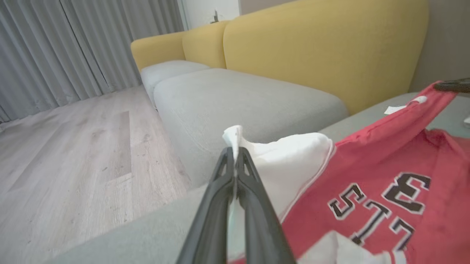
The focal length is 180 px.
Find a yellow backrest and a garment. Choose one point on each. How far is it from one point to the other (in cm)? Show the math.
Yellow backrest: pixel (336, 46), depth: about 62.8 cm
Garment: pixel (387, 196), depth: about 21.4 cm
Offset in the image plane: about 44.3 cm
Depth offset = 62.8 - 21.4 = 41.4 cm
Straight-line distance = sqrt(offset in the image plane^2 + depth offset^2) = sqrt(44.3^2 + 41.4^2) = 60.6 cm
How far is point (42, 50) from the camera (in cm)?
228.2
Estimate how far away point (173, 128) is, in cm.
71.4
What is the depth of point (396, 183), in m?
0.227
